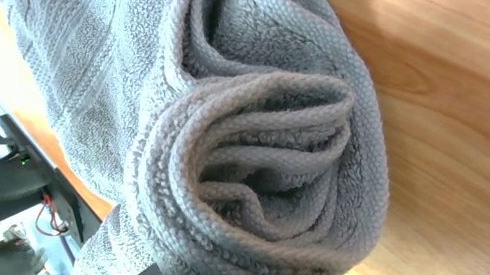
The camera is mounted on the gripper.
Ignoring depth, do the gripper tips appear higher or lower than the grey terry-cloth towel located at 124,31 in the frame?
The gripper tips are lower in the frame.
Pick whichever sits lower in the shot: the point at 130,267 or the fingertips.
In the shot, the point at 130,267 appears lower than the fingertips.
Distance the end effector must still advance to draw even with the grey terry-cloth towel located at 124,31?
0.059 metres.
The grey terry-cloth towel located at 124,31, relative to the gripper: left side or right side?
Left, as far as I can tell.
